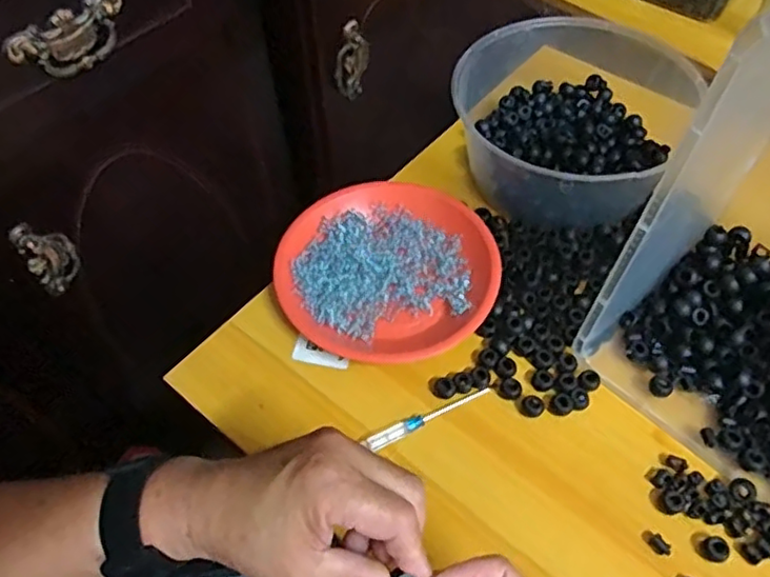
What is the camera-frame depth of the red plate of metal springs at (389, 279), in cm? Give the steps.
Edge pixels: (273, 272), (502, 272)
Real size across the view ≈ 21.4 cm
Size in pixels = 502 - 273 = 229 px
Focal length ≈ 640 px
Distance = focal length · real size / size in pixels = 640 · 21.4 / 229 = 59.8 cm
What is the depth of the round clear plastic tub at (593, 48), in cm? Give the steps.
Edge pixels: (449, 88), (707, 88)
Real size across the view ≈ 25.5 cm
Size in pixels = 707 - 449 = 258 px
Distance = focal length · real size / size in pixels = 640 · 25.5 / 258 = 63.3 cm
